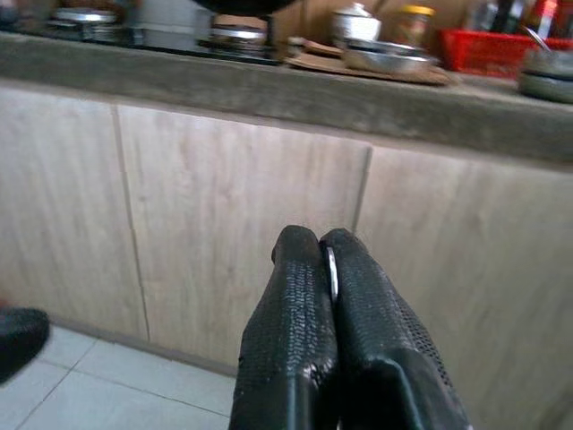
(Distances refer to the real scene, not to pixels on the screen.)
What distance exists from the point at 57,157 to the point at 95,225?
0.538ft

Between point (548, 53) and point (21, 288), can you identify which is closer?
point (548, 53)

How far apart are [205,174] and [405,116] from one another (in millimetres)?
363

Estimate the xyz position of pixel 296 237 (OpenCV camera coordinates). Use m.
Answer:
(0.003, 0.007, 0.090)

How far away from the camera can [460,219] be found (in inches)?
23.60

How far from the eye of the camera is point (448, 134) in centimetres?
54.6

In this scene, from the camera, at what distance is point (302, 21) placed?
1011mm

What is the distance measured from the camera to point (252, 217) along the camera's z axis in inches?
27.48

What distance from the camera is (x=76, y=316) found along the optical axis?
3.285 feet

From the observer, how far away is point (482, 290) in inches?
25.56

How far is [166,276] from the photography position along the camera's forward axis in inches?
32.87

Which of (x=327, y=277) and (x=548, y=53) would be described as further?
(x=548, y=53)

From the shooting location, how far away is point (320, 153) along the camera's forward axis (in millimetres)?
605

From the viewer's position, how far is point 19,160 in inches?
30.81

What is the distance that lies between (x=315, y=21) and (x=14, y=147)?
0.797 m

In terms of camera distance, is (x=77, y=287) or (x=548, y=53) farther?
(x=77, y=287)

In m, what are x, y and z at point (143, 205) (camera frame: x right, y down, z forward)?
(-0.296, -0.008, 0.754)

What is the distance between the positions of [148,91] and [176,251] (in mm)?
336

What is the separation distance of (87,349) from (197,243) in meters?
0.526

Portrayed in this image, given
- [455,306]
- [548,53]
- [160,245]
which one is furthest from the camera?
[160,245]

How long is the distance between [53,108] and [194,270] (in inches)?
16.70

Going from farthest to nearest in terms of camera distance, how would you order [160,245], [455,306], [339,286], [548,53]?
[160,245], [455,306], [548,53], [339,286]

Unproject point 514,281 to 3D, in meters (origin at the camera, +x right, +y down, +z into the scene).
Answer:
(0.395, 0.125, 0.627)
